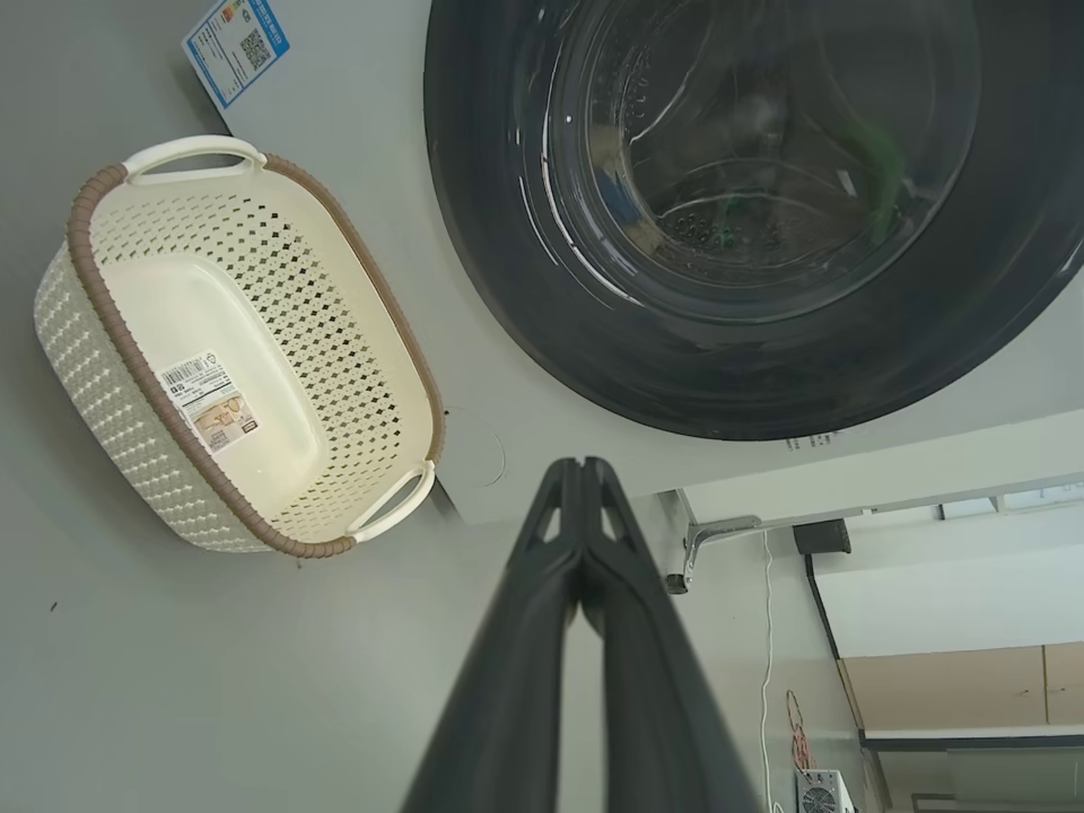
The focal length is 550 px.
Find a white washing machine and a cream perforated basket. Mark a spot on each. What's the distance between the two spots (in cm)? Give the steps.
White washing machine: pixel (780, 233), depth ≈ 43.1 cm
Cream perforated basket: pixel (233, 351), depth ≈ 49.7 cm
Gap across the image ≈ 47.9 cm
Depth gap = 49.7 - 43.1 = 6.6 cm
Straight-line distance = √(gap across the image² + depth gap²) = √(47.9² + 6.6²) = 48.4 cm
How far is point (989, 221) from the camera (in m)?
0.350
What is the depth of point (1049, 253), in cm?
34.1
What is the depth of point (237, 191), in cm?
42.0
